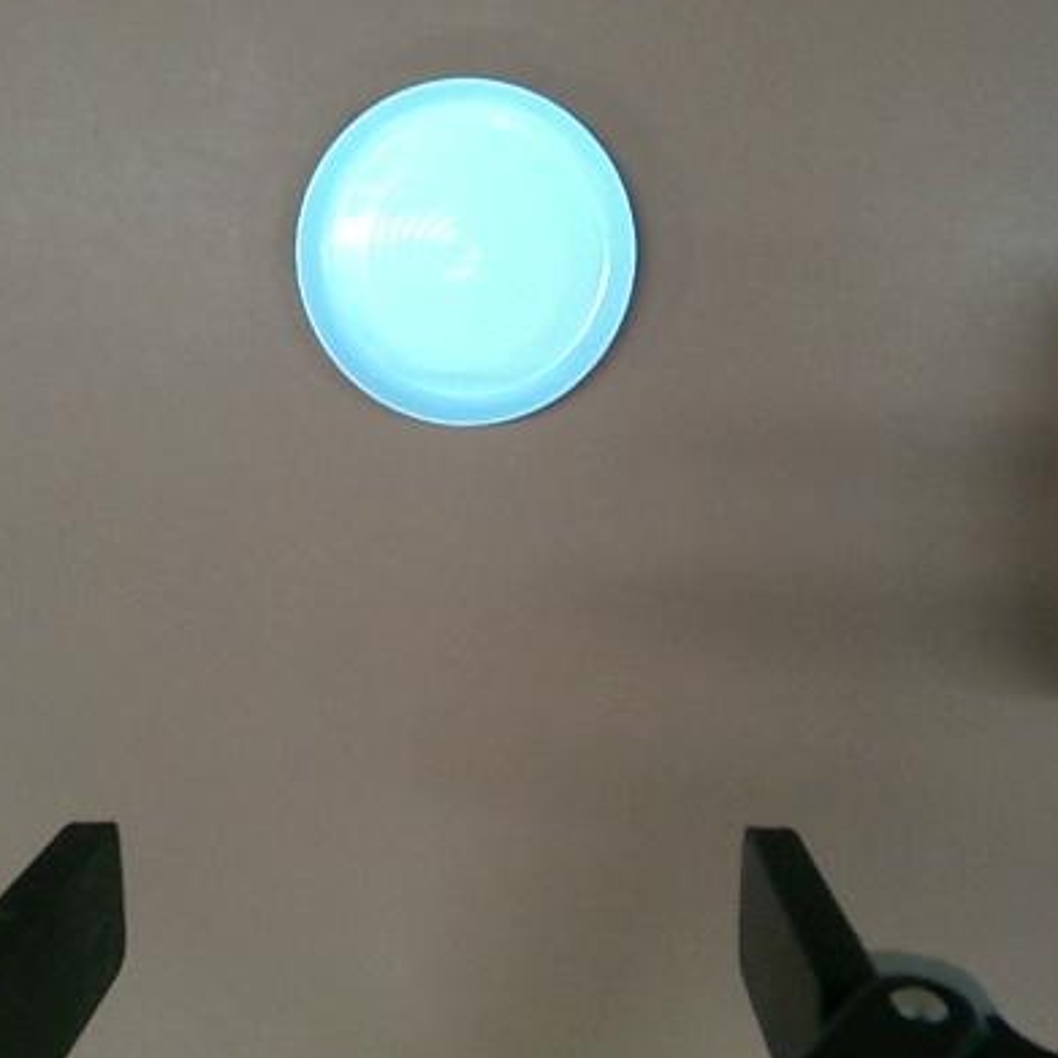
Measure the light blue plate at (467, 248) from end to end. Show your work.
Actual size: about 18.5 cm
Edges: (465, 80), (465, 424)
Size in the image = 424 - 80 = 344 px
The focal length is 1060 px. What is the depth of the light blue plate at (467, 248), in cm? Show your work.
Depth = focal length * actual size / size in the image = 1060 * 18.5 / 344 = 57.0 cm
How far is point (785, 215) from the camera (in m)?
0.576
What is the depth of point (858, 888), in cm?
64.0
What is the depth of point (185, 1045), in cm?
68.3
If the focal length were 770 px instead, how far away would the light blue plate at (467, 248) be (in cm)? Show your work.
Depth = focal length * actual size / size in the image = 770 * 18.5 / 344 = 41.4 cm
